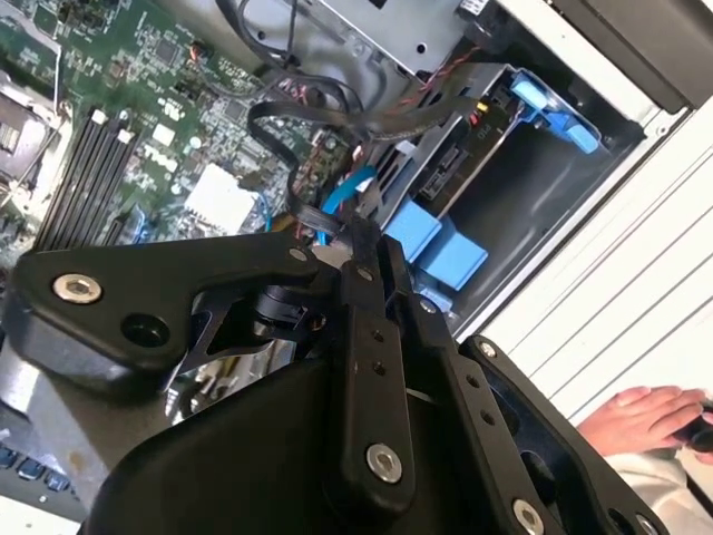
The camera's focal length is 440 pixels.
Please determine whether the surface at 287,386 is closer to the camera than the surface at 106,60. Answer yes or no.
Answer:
yes
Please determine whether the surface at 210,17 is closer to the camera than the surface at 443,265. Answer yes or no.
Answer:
no
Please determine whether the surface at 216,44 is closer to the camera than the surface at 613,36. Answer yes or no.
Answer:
no
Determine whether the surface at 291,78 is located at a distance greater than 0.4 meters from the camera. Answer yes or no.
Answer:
no
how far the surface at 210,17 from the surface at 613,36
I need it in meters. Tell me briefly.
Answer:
0.260 meters
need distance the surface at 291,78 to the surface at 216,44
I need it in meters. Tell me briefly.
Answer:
Estimated: 0.062 meters.
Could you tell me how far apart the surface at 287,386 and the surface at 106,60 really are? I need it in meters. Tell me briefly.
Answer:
Just about 0.328 meters.
